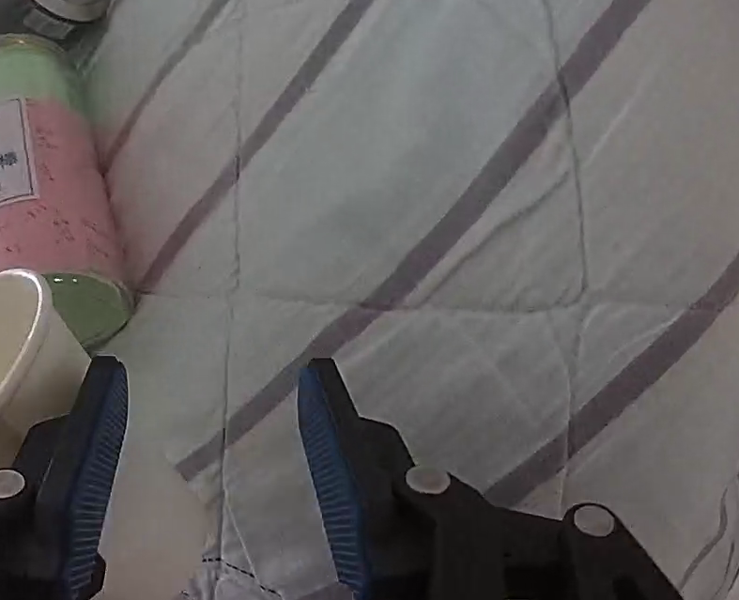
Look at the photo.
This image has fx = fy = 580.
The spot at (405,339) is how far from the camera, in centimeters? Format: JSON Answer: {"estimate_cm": 15.3}
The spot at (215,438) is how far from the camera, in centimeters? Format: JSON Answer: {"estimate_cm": 18.5}
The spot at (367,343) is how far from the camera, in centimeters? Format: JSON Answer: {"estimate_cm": 15.9}
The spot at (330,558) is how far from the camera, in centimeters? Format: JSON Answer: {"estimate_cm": 15.9}
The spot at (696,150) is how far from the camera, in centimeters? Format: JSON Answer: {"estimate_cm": 12.1}
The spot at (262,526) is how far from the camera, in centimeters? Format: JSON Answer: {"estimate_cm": 17.2}
